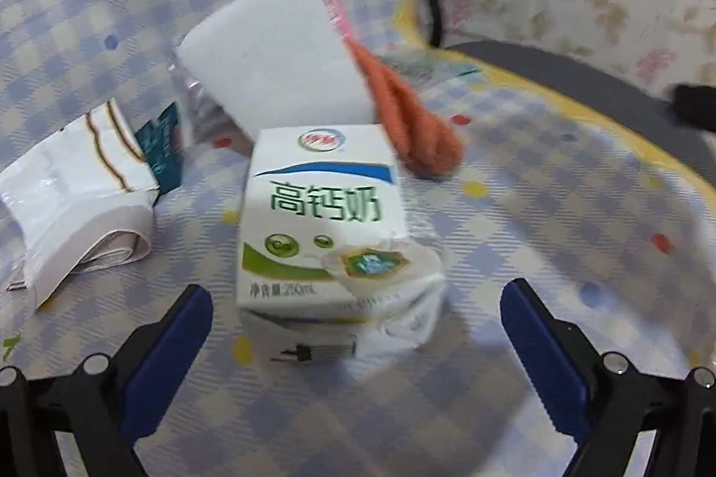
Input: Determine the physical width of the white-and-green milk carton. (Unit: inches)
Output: about 2.6 inches
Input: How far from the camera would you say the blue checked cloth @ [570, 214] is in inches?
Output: about 7.2 inches
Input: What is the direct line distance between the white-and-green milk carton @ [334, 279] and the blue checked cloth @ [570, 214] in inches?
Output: about 5.8 inches
